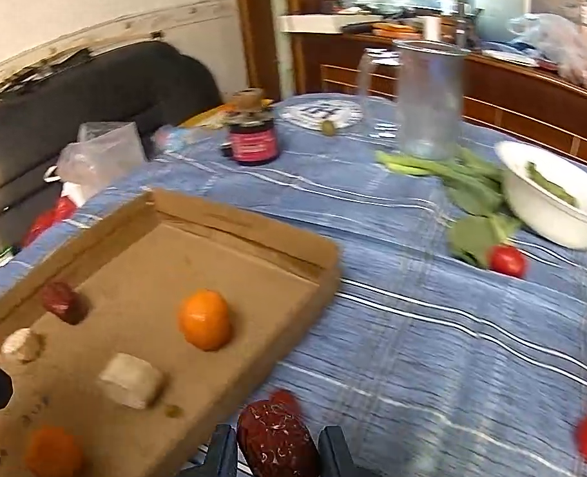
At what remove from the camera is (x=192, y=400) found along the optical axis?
209 millimetres

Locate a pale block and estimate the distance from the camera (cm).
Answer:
(131, 382), 19.1 cm

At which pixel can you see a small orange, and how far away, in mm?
(203, 319), 223 mm

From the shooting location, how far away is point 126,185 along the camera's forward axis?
1.424 feet

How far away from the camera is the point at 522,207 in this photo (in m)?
0.328

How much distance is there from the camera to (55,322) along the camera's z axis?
0.271m

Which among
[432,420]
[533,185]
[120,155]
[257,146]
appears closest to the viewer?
[432,420]

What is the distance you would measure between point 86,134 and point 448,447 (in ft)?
3.158

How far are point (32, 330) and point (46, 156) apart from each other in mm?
914

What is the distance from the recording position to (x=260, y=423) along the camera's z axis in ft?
0.358

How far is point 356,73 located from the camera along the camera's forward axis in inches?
43.76

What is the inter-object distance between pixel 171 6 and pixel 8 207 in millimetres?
992

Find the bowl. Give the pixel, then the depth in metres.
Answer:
[563,205], 0.281 metres

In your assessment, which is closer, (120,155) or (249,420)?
(249,420)

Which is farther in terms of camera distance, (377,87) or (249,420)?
(377,87)

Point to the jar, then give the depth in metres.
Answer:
[255,137], 0.450 metres

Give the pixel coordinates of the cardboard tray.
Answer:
(125,301)

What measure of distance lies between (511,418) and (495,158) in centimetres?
37.0

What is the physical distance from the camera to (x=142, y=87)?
116.0 centimetres

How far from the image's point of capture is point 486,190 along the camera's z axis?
36.2 centimetres

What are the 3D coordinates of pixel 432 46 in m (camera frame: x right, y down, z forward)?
(0.153, -0.223, 0.388)

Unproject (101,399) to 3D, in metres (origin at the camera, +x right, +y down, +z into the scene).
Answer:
(-0.120, 0.095, 0.209)

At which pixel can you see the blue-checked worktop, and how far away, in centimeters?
(441, 353), 22.9 centimeters
